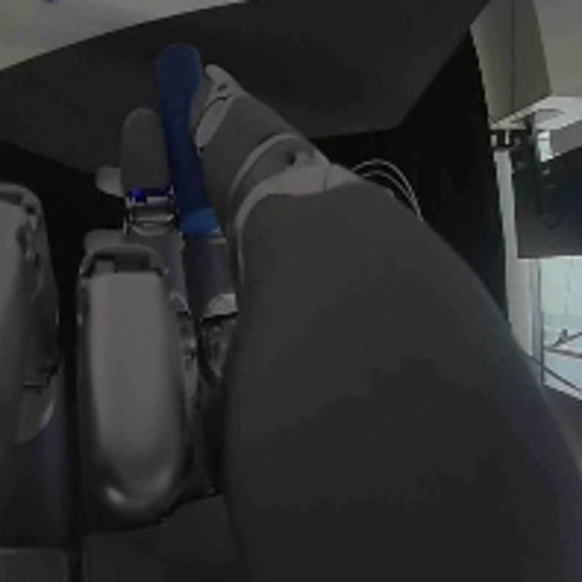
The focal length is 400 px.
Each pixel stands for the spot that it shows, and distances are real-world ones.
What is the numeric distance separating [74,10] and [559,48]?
1749mm

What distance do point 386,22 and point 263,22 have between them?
0.408 feet

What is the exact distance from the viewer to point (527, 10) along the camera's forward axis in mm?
1271

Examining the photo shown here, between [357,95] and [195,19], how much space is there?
30.0 cm

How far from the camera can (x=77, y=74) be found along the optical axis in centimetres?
32.7

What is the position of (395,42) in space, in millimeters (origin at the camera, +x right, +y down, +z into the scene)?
(115, -216, 387)

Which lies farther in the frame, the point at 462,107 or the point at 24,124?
the point at 462,107

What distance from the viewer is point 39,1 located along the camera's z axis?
215 millimetres

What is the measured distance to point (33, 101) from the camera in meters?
0.35

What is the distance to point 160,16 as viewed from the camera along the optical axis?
275 millimetres

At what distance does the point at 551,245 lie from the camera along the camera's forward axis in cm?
159.2

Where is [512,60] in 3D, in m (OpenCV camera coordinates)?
(0.958, -0.776, 1.417)

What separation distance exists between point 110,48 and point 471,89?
1478 millimetres

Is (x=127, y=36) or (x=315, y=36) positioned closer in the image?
(x=127, y=36)

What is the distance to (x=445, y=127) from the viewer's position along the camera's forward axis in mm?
1367

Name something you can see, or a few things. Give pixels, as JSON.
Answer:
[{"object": "peg", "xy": [180, 124]}]

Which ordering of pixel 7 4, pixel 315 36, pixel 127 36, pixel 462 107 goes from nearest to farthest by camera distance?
pixel 7 4
pixel 127 36
pixel 315 36
pixel 462 107

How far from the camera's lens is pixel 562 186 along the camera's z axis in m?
1.50
